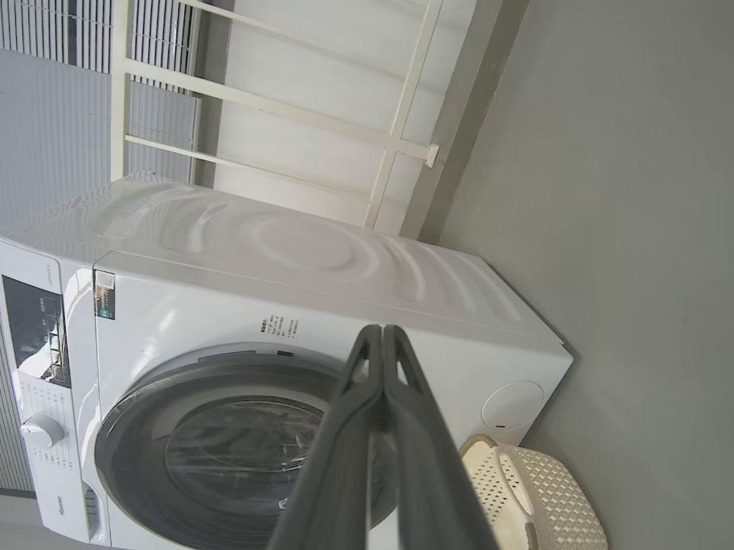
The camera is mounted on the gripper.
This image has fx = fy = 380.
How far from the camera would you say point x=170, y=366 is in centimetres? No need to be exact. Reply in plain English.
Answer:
From the viewpoint of this photo, point x=170, y=366 is 47 cm away.
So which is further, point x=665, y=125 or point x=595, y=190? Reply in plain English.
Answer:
From the camera's viewpoint, the farther of point x=665, y=125 and point x=595, y=190 is point x=595, y=190.
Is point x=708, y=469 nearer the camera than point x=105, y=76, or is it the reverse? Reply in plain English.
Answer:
Of point x=708, y=469 and point x=105, y=76, the shallower in depth is point x=708, y=469.
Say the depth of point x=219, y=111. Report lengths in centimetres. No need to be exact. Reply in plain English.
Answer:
Point x=219, y=111 appears at a camera distance of 109 cm.
